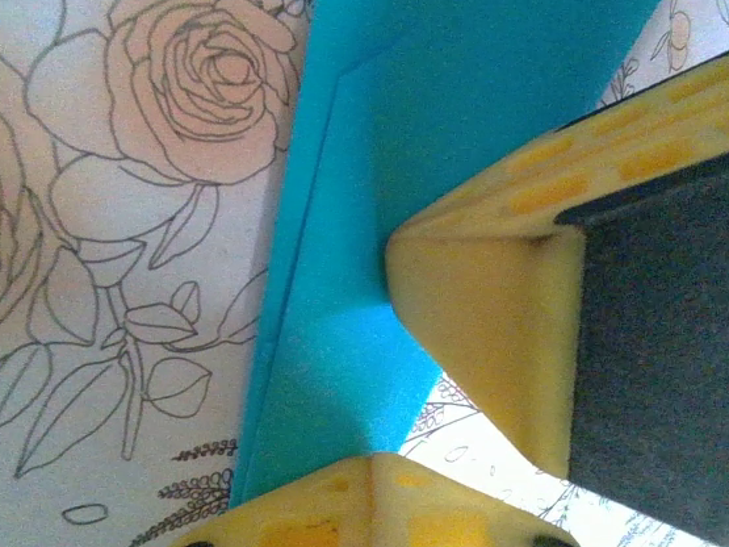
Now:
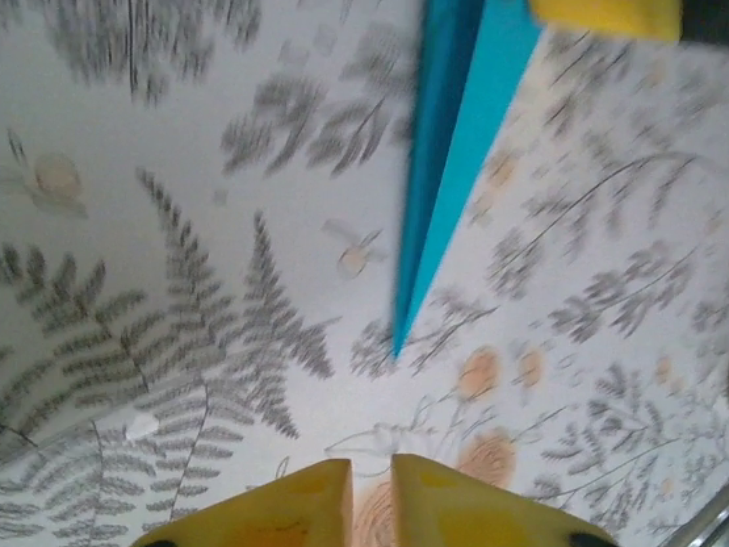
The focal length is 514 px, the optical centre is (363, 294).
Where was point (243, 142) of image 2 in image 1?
out of view
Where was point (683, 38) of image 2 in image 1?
moved
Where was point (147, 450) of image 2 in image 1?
out of view
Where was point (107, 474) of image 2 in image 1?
out of view
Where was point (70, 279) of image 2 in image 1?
out of view
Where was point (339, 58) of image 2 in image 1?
[123, 526]
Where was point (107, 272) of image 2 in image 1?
out of view
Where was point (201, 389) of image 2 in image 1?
out of view
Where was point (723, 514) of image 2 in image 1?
out of view
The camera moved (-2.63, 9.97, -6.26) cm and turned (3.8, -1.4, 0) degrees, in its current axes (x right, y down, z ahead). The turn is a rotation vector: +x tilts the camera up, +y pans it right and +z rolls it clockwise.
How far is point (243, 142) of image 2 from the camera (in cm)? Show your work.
Match in image 1: out of view, so can't triangulate
Depth by eye ≈ 12.3 cm
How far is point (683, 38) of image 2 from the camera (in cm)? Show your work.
Match in image 1: it moved, so can't triangulate
Depth by eye ≈ 10.5 cm
